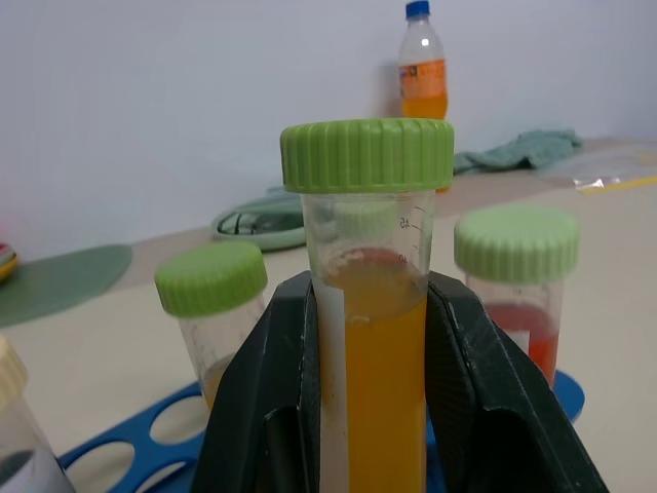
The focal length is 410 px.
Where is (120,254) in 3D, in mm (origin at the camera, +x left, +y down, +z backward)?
(279, 8, -554)

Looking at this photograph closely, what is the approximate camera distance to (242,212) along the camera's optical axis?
50.6 cm

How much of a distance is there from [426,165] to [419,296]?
25 mm

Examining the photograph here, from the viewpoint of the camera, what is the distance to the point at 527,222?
0.123 m

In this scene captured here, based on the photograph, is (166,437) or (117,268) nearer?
(166,437)

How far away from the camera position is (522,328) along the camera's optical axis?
0.122 metres

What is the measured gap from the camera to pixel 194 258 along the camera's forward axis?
5.48 inches

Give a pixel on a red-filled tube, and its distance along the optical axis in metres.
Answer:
(518, 298), 0.117 metres

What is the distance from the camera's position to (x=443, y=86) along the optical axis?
0.549 meters

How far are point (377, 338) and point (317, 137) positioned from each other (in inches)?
1.53

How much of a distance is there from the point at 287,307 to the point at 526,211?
0.092 m

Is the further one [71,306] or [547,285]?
[71,306]

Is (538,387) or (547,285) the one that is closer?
(538,387)

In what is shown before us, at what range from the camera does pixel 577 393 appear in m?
0.150

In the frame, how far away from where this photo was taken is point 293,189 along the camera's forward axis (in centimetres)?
7.9

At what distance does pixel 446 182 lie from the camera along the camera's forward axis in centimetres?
7.7

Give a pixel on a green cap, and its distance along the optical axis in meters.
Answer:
(368,157), 0.070 meters

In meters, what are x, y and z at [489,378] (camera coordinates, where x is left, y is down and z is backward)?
(-0.024, 0.020, -0.061)

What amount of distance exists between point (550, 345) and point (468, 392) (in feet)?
0.272
